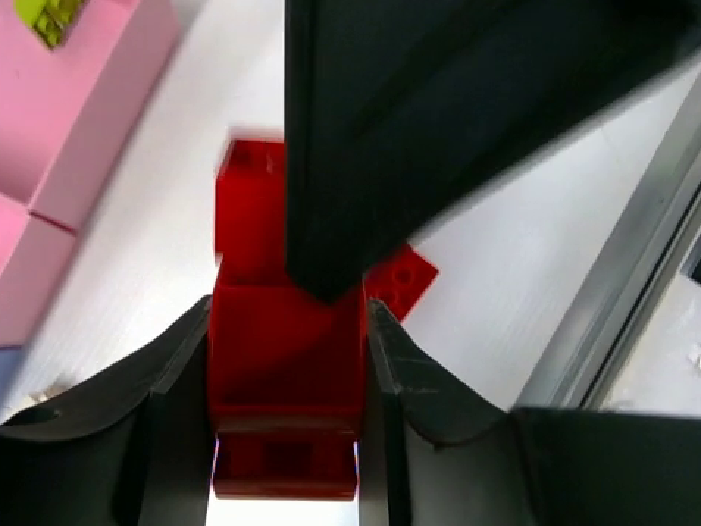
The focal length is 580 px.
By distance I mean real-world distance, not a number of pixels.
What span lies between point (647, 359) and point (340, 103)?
34.0 centimetres

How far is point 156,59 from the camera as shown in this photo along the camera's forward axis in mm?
340

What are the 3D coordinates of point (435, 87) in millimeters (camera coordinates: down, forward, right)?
(-28, 93, 14)

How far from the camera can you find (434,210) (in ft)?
0.345

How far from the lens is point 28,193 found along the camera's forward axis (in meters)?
0.337

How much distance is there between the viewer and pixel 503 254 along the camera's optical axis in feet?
1.216

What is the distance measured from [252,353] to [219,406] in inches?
0.48

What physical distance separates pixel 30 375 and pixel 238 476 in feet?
0.871

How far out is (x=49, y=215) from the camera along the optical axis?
0.291 metres

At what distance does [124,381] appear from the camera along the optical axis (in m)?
0.088

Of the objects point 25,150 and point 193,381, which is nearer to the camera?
point 193,381

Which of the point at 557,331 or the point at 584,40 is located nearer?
the point at 584,40

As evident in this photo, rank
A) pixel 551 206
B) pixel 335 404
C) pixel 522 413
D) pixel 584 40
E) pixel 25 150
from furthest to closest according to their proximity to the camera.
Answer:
pixel 551 206, pixel 25 150, pixel 335 404, pixel 584 40, pixel 522 413

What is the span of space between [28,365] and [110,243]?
0.087 m

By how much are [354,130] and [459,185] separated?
2.1 cm

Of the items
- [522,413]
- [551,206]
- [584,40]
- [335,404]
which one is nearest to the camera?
[522,413]

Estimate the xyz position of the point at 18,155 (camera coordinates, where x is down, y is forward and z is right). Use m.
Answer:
(-0.067, 0.338, -0.205)

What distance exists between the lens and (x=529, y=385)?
14.34 inches

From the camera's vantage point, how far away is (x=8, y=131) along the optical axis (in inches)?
13.36

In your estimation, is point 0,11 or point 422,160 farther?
point 0,11

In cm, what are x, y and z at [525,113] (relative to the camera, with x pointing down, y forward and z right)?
(-2.4, 9.5, 2.8)

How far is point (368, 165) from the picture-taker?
100mm

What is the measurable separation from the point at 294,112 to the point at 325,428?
0.064 m
